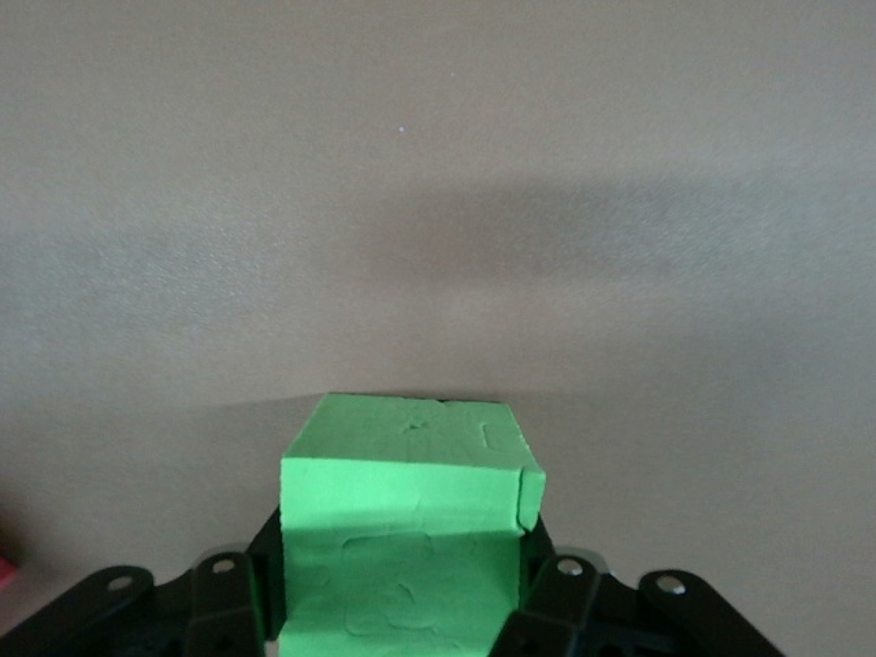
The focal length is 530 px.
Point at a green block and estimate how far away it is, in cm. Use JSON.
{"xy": [412, 496], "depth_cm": 12.5}
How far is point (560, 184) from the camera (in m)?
0.17
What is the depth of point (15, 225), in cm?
16.7
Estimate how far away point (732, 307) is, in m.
0.18
